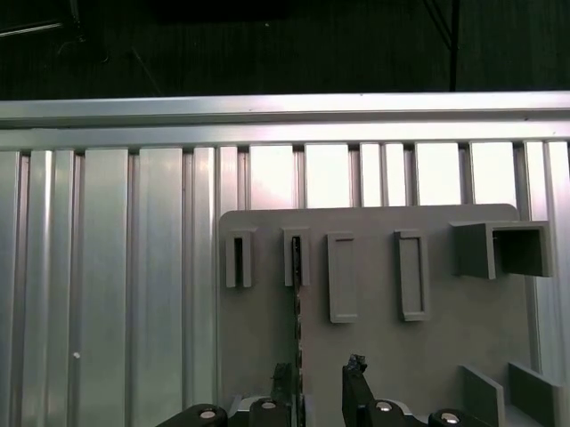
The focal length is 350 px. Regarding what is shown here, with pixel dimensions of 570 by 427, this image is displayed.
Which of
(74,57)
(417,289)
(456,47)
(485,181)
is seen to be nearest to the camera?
(417,289)

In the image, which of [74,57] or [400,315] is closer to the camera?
[400,315]

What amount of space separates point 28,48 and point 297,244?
126.4cm

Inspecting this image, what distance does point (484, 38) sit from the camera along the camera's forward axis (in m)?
1.074

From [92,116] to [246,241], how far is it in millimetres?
145

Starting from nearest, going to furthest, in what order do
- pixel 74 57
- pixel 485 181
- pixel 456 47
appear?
pixel 485 181 < pixel 456 47 < pixel 74 57

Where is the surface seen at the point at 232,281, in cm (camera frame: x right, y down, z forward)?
(-3.2, 3.9, 21.8)

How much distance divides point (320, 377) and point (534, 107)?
0.245 meters

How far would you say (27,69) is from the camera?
1.058m

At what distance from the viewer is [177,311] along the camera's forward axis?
9.53 inches

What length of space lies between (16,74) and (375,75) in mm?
1085

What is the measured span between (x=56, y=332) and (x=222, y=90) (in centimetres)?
94.0

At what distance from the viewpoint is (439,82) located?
3.483 feet

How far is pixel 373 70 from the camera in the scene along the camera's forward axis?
106.3 centimetres

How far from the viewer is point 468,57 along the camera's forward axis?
1069 millimetres

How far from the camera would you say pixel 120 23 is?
3.512 feet

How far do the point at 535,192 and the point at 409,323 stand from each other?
132 millimetres

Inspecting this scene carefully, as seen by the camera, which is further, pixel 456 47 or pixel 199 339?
pixel 456 47

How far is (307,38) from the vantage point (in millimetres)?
1069

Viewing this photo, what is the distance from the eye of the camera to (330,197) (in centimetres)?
24.8

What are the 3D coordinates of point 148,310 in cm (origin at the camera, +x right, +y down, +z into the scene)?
(-9.3, 6.4, 24.2)

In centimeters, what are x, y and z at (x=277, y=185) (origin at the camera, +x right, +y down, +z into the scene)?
(-0.4, -2.3, 24.8)
